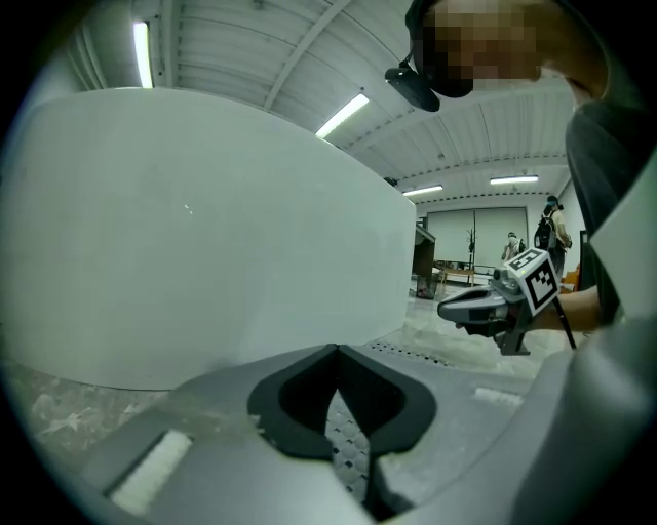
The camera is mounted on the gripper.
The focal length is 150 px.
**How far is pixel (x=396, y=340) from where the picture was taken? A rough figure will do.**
approximately 53 centimetres

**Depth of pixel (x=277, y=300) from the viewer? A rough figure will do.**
approximately 28 centimetres

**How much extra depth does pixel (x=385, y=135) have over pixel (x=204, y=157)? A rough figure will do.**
approximately 201 centimetres

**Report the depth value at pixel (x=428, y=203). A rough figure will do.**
approximately 483 centimetres

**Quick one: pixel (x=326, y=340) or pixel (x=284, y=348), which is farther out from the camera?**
pixel (x=326, y=340)

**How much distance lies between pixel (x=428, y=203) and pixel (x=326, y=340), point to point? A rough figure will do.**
approximately 615 centimetres

